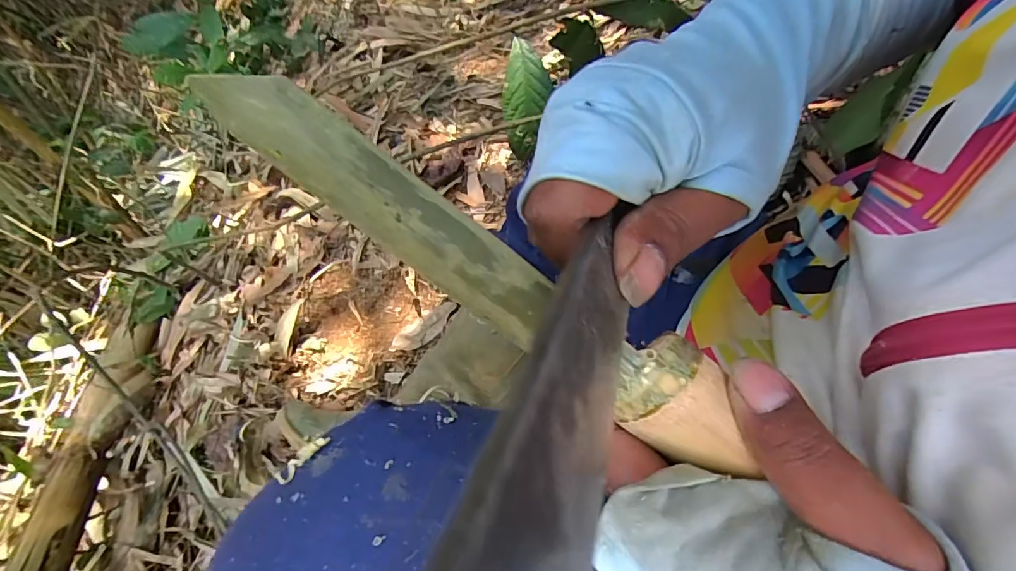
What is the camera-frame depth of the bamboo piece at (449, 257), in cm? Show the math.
Opposite edges: (187, 83), (748, 450)
Real size parallel to the image plane ≈ 20.3 cm
Size in pixels = sqrt((748 - 187)^2 + (450 - 83)^2) = 670 px
Focal length ≈ 490 px
Distance = focal length * real size / size in pixels = 490 * 20.3 / 670 = 14.8 cm
